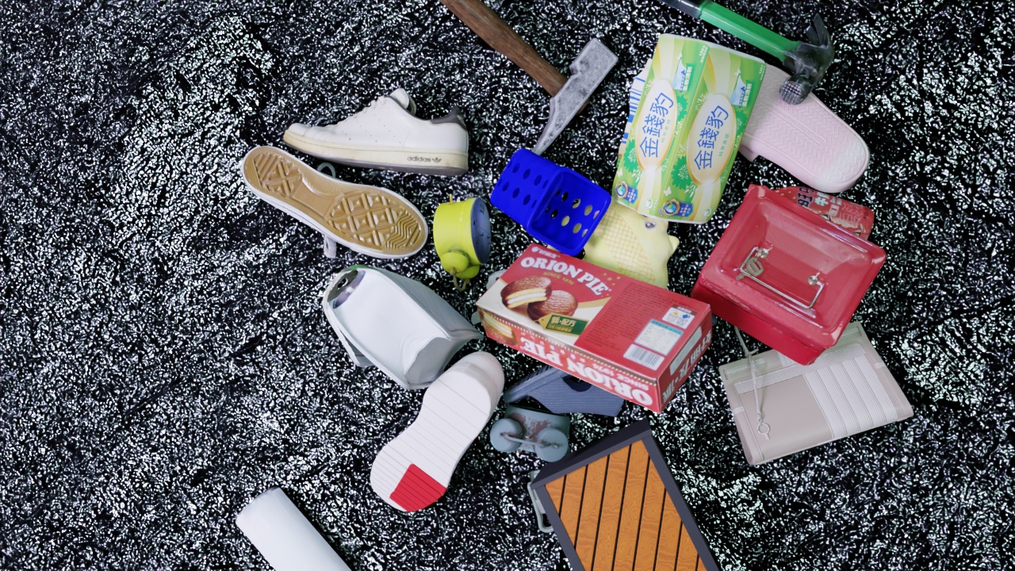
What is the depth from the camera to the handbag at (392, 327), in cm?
84.0
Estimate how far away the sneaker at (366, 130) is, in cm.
92.1
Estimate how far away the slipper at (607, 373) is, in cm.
85.1
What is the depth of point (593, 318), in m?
0.766
